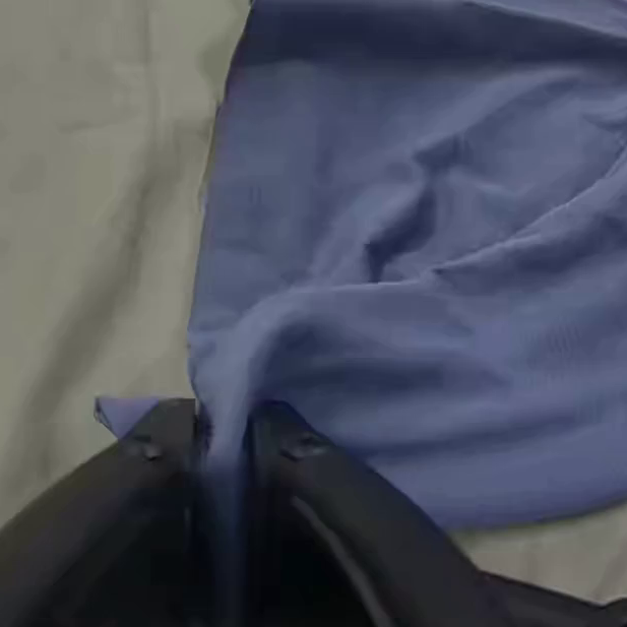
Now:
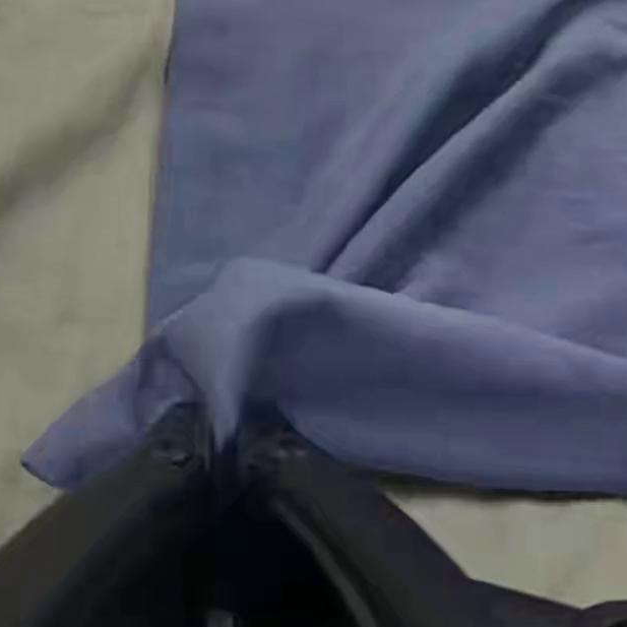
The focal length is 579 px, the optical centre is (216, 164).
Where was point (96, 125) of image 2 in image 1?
[118, 269]
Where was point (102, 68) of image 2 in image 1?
[106, 194]
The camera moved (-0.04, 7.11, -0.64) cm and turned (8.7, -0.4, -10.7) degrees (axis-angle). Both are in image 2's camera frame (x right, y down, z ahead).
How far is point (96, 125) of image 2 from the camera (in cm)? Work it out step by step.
Same point in image 1: (118, 269)
Lens distortion: small
Corrected for the turn = (118, 269) rotated by (-8.7, 0.4, 10.7) degrees = (92, 342)
Disparity in y = 342 - 125 = 217 px
Pixels from centre = 342 - 164 = 178 px
Depth = (focal length · move down - pixels from centre · move ahead) / disparity = (579 · 7.11 - 178 · (-0.64)) / 217 = (4116.69 - (-113.92)) / 217 = 4230.61 / 217 = 19.5 cm
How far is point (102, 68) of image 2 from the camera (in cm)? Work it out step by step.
Same point in image 1: (106, 194)
Lens distortion: small
Corrected for the turn = (106, 194) rotated by (-8.7, 0.4, 10.7) degrees = (96, 262)
Disparity in y = 262 - 68 = 194 px
Pixels from centre = 262 - 164 = 98 px
Depth = (focal length · move down - pixels from centre · move ahead) / disparity = (579 · 7.11 - 98 · (-0.64)) / 194 = (4116.69 - (-62.72)) / 194 = 4179.41 / 194 = 21.5 cm
